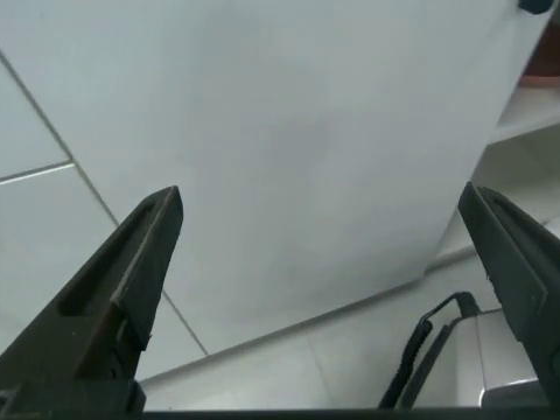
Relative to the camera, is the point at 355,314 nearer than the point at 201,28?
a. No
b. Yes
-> a
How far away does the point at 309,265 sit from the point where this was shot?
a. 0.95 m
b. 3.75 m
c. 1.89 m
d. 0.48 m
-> d
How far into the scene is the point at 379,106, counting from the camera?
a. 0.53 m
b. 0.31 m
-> b
